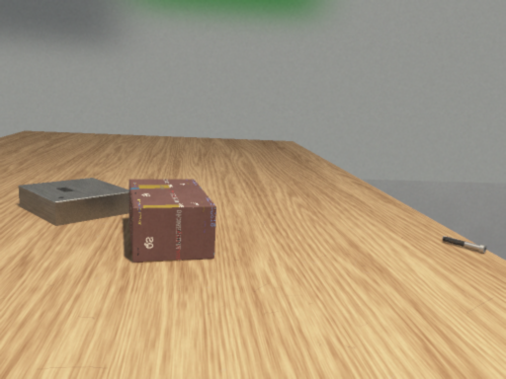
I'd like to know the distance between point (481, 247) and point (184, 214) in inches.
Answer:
7.8
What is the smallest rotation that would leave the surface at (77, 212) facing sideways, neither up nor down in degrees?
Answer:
0
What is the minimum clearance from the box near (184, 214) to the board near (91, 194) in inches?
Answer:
0.9
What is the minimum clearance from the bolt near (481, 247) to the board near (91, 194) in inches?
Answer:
9.1
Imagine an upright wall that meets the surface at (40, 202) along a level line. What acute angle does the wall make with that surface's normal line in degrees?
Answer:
90
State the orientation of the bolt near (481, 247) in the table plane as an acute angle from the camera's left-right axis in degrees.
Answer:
47
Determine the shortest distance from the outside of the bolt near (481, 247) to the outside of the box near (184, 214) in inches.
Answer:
6.5
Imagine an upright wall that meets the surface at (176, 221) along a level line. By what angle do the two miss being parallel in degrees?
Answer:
0
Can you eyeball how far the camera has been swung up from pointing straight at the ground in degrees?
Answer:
78
